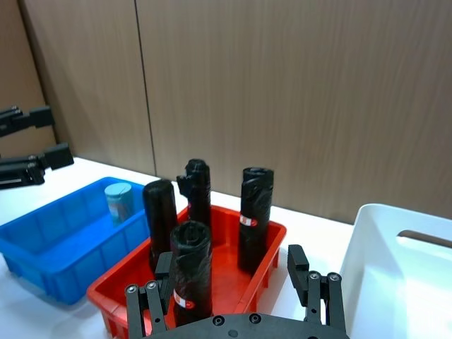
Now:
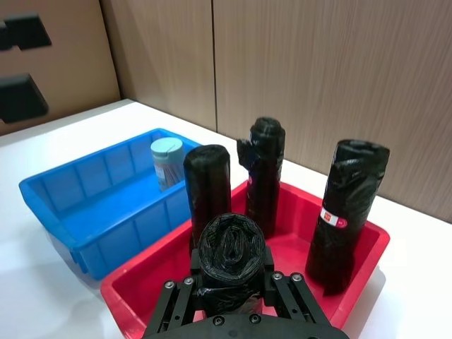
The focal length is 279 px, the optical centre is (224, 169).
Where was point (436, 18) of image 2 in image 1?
[293, 90]
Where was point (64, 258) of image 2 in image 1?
[36, 294]
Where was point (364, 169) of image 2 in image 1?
[259, 184]
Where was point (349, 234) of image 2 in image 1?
[260, 230]
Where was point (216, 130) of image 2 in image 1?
[155, 174]
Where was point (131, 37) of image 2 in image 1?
[70, 102]
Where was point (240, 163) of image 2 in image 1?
[180, 193]
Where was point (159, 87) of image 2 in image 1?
[100, 143]
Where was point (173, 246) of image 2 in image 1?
[137, 259]
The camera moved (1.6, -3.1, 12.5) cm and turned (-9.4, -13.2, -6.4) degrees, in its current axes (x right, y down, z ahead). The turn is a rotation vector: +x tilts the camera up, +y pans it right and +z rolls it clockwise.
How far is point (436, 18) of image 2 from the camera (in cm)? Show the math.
Same point in image 1: (293, 90)
Lens distortion: small
Corrected for the turn = (293, 90) rotated by (9.4, 13.2, 6.4) degrees = (387, 41)
Disparity in x = 387 − 436 = -49 px
Pixels from centre = 387 − 224 = 163 px
Depth = (focal length × move right − pixels from centre × move ahead) ÷ disparity = (279 × 1.6 − 163 × 12.5) ÷ (-49) = (446.4 − 2037.5) ÷ (-49) = -1591.1 ÷ (-49) = 32.5 cm
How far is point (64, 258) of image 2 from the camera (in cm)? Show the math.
Same point in image 1: (36, 294)
Lens distortion: small
Corrected for the turn = (36, 294) rotated by (9.4, 13.2, 6.4) degrees = (116, 217)
Disparity in x = 116 − 64 = 52 px
Pixels from centre = 116 − 224 = -108 px
Depth = (focal length × move right − pixels from centre × move ahead) ÷ disparity = (279 × 1.6 − (-108) × 12.5) ÷ 52 = (446.4 − (-1350)) ÷ 52 = 1796.4 ÷ 52 = 34.5 cm
